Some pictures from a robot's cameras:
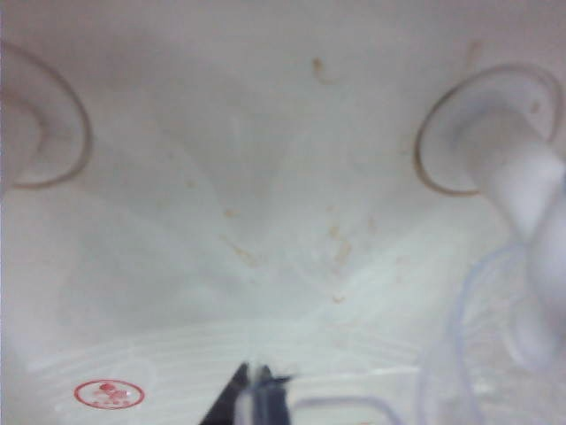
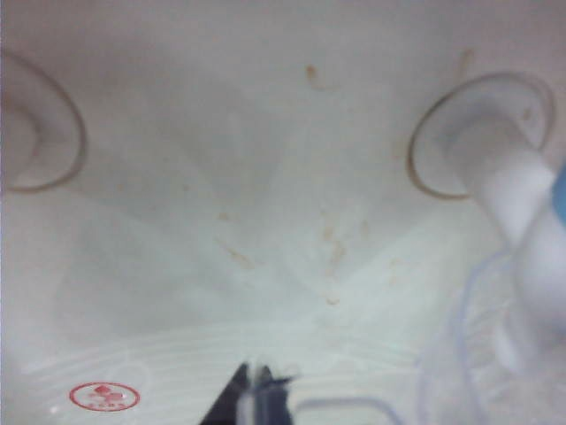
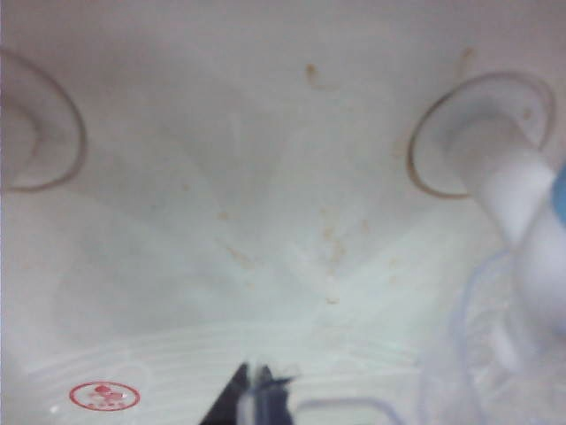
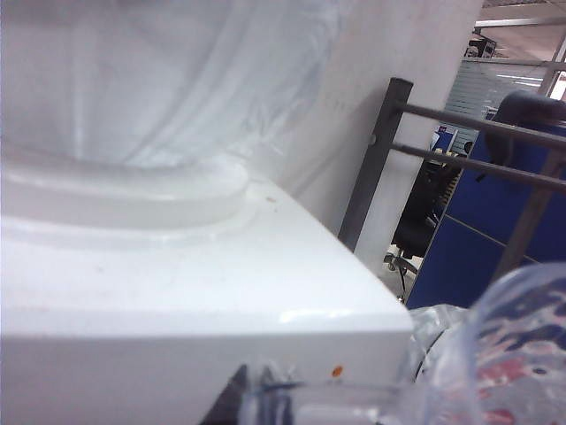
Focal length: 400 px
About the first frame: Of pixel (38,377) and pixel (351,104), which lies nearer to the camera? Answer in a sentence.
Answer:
Between pixel (38,377) and pixel (351,104), the one more in the foreground is pixel (351,104).
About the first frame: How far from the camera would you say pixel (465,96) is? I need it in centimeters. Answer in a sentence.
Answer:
The distance from the camera to pixel (465,96) is 8.8 centimetres.
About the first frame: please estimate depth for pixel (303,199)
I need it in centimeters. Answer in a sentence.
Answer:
The distance from the camera to pixel (303,199) is 10.2 centimetres.
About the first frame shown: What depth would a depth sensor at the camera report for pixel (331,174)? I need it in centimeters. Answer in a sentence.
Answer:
The z-distance from the camera to pixel (331,174) is 9.8 centimetres.
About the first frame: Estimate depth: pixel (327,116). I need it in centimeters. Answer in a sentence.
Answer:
The estimated depth of pixel (327,116) from the camera is 8.7 centimetres.
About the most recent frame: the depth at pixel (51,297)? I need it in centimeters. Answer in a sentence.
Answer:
From the lens, pixel (51,297) is about 12.8 centimetres away.
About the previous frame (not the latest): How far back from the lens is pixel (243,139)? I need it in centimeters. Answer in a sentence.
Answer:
The camera depth at pixel (243,139) is 9.0 centimetres.
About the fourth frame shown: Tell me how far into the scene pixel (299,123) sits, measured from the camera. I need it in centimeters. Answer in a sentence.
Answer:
The camera sees pixel (299,123) at a depth of 45.1 centimetres.
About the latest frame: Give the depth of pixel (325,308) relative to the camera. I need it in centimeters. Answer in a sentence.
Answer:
Pixel (325,308) sits 17.2 centimetres from the camera.
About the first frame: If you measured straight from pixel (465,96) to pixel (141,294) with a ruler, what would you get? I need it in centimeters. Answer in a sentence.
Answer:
distance from pixel (465,96) to pixel (141,294) is roughly 9.9 centimetres
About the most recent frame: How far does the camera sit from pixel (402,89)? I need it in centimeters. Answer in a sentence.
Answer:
Pixel (402,89) lies at roughly 45.3 centimetres from the camera.
